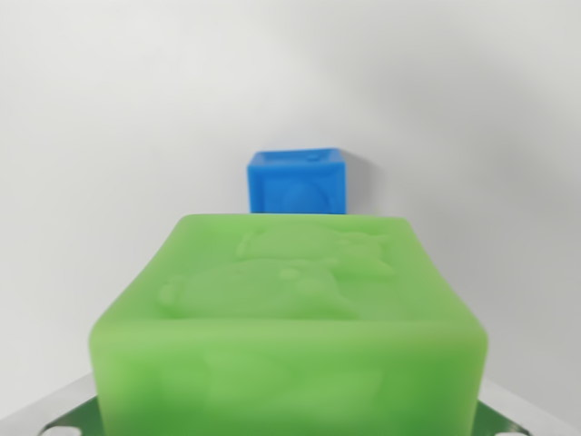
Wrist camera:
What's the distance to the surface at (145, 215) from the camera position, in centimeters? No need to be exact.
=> Its depth is about 31 cm.
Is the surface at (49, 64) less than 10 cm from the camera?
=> No
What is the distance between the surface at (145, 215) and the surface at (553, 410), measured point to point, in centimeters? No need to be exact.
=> 34 cm
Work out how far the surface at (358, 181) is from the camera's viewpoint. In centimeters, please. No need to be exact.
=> Approximately 30 cm.
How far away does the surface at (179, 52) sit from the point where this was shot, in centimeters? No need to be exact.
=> It's about 28 cm away.
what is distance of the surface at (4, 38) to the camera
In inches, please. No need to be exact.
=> The camera is 11 in from the surface at (4, 38).
